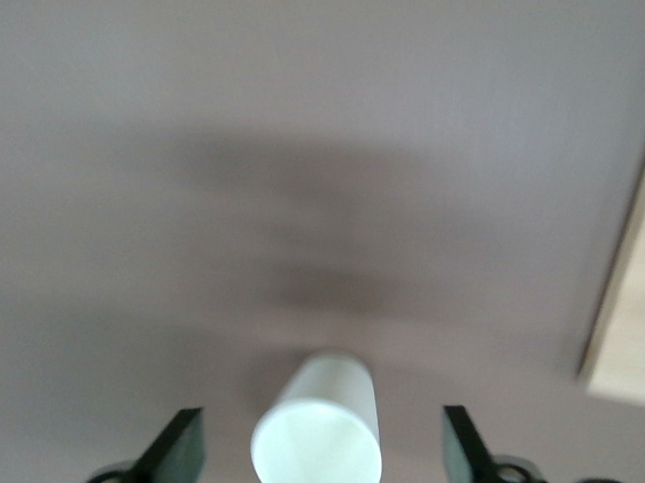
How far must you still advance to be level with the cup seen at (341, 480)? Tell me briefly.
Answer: 0.094 metres from the fingertips.
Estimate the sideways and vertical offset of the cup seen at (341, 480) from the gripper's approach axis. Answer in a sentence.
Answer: You'd move 0.005 metres to the right and 0.088 metres down.
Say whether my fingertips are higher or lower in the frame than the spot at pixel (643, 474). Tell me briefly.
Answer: In the frame, the fingertips appear higher than the spot at pixel (643, 474).
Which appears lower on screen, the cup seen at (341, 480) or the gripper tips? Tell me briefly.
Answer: In the camera image, the cup seen at (341, 480) appears lower than the gripper tips.
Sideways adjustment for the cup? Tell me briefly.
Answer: Around 0.005 metres to the right.
